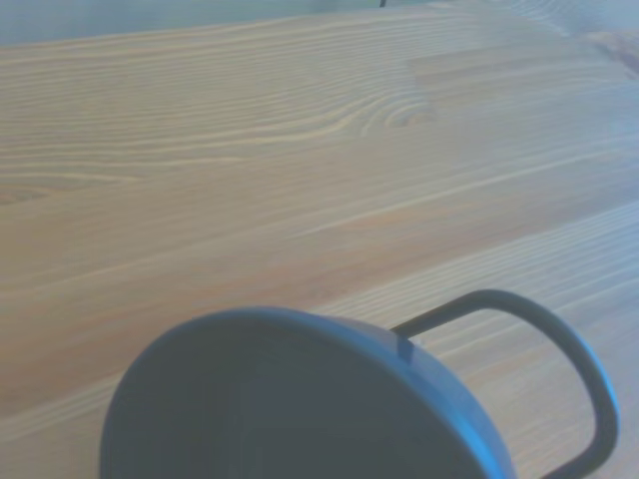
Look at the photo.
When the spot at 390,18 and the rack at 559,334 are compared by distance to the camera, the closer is the rack at 559,334.
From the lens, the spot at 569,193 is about 14.2 inches away.
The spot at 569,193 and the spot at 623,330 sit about 3.4 inches from each other.
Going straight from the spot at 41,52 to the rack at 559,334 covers 11.6 inches.
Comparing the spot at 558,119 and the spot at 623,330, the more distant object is the spot at 558,119.
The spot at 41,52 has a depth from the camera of 12.1 inches.
